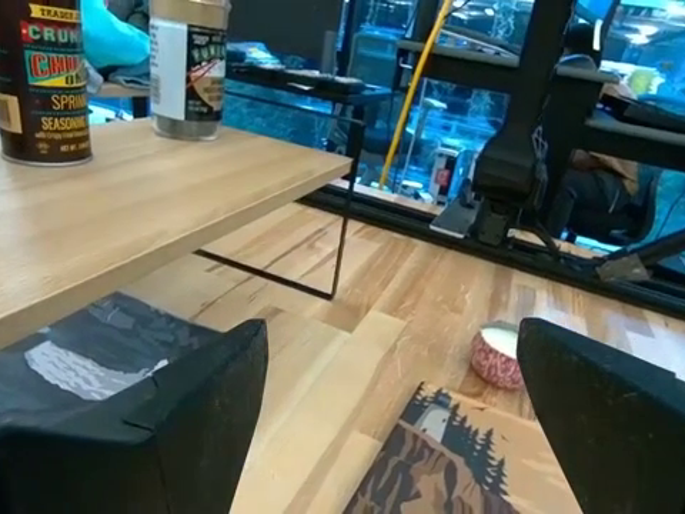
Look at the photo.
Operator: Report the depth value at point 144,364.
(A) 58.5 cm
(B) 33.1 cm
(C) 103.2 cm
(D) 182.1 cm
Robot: (B) 33.1 cm
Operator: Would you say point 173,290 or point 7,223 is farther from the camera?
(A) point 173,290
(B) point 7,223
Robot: (A) point 173,290
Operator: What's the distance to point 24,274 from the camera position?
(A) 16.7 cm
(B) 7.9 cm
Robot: (A) 16.7 cm
